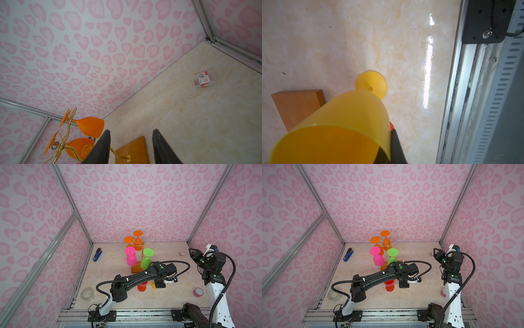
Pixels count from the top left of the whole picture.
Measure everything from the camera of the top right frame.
(1) Checking: how far is the spot at pixel 413,39 from my camera right now, in millimeters?
Solution: Around 190 mm.
(2) Work out how far the spot at pixel 310,70 is from the camera's viewpoint. Use millimeters.
Solution: Somewhere near 223 mm.
(3) Is it the spot at pixel 425,140 or the spot at pixel 324,41 that's closer to the camera?
Solution: The spot at pixel 324,41.
(4) The spot at pixel 287,92 and the spot at pixel 494,14: which of them is farther from the lens?
Solution: The spot at pixel 287,92 lies farther out.
